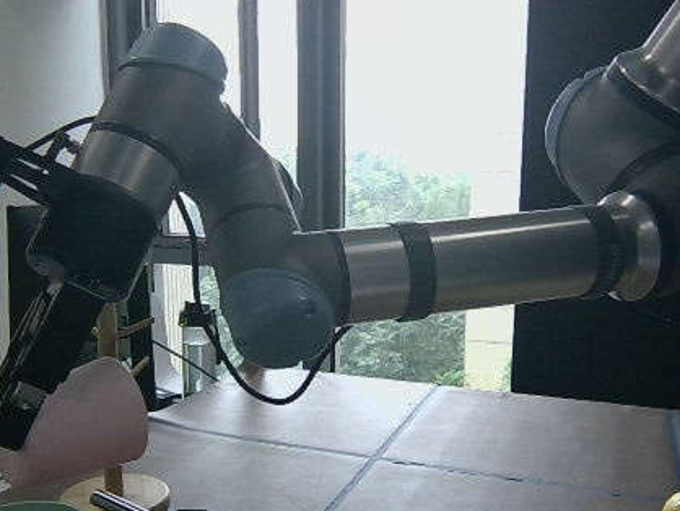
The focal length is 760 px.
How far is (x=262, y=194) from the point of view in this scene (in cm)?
53.7

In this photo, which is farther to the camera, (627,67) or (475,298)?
(627,67)

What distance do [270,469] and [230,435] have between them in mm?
156

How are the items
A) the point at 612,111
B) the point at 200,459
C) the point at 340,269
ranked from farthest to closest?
1. the point at 200,459
2. the point at 612,111
3. the point at 340,269

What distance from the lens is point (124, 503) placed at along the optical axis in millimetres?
784

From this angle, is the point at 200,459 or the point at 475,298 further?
the point at 200,459

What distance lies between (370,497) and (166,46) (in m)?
0.631

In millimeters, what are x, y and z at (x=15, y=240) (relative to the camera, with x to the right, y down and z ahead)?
(-490, -23, 1136)

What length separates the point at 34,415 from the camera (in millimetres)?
456

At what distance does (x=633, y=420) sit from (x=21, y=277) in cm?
100.4

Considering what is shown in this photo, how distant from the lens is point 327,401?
52.69 inches

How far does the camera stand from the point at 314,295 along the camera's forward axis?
500mm

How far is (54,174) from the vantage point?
45.8 cm

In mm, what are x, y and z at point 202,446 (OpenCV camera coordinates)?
(-205, 284, 1107)

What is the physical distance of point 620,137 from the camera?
0.633 m

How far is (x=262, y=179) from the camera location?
0.544m

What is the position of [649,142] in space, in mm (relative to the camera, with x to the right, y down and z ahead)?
(248, -90, 620)

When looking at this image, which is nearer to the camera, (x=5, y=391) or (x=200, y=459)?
(x=5, y=391)

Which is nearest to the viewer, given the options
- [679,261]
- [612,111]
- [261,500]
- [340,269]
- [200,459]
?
[340,269]

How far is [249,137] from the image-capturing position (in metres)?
0.551

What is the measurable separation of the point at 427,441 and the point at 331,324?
2.226ft

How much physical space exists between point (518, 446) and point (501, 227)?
65.5cm

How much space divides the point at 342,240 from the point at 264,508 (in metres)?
0.496
